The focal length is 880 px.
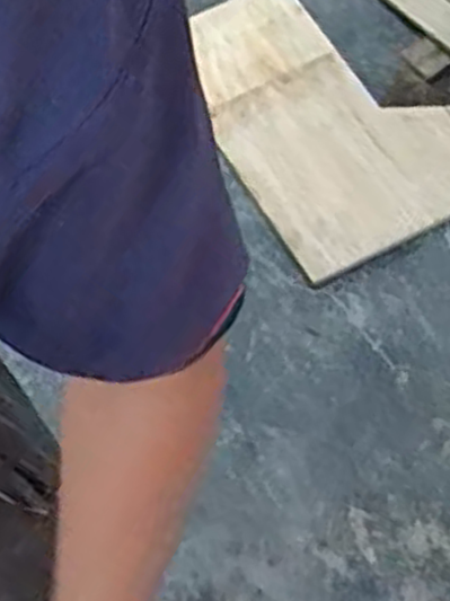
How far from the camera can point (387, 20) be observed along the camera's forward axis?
1.573m

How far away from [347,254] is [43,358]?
110.5cm

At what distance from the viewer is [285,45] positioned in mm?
1564

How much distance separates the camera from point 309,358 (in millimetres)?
1345

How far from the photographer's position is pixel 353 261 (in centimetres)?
140.5

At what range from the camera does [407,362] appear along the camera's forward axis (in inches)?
52.57

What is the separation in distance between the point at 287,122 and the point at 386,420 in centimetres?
53.8

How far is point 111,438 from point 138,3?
0.347m

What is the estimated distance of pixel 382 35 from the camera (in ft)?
5.149

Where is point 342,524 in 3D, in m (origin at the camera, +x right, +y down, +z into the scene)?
(0.161, 0.307, 1.241)

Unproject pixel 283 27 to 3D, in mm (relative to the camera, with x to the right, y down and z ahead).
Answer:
(107, -499, 1587)

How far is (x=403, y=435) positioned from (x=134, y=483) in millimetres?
843

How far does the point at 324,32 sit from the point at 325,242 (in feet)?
1.451

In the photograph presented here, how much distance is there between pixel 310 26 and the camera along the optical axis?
5.227ft

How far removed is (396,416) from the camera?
51.14 inches

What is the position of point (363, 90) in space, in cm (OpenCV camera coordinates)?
(24.1, -36.6, 152.5)

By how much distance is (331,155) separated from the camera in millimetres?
1470

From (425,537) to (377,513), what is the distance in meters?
0.070
